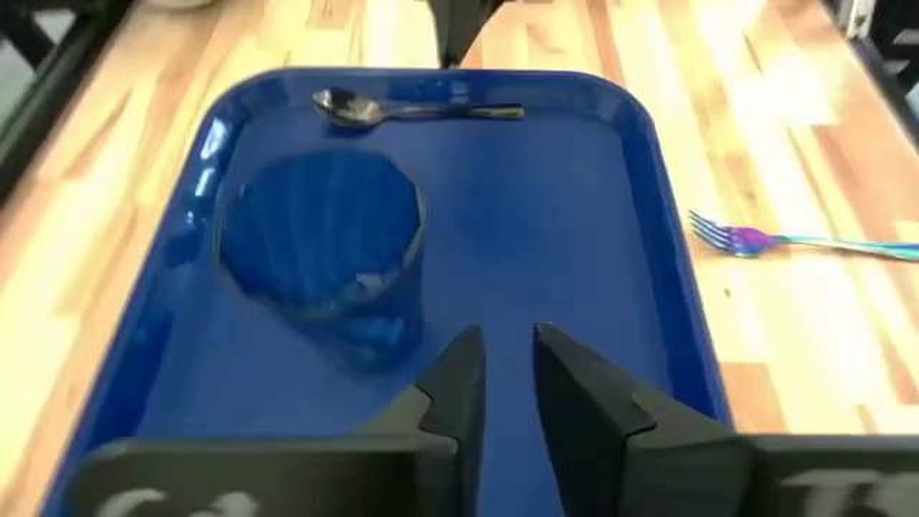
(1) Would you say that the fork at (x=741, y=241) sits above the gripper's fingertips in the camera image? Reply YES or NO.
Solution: YES
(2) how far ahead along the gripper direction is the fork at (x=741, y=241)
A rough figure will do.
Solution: 23 centimetres
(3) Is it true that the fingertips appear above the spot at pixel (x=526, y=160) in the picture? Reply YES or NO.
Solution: NO
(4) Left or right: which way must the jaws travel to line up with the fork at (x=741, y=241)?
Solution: Right
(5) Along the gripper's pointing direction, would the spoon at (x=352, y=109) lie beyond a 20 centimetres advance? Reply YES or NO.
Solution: YES
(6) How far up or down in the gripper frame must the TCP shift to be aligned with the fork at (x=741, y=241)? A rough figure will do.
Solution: 5 centimetres down
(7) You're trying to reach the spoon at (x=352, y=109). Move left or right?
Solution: Left
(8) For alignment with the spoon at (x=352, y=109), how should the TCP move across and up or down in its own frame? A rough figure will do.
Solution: 10 centimetres to the left / 4 centimetres up
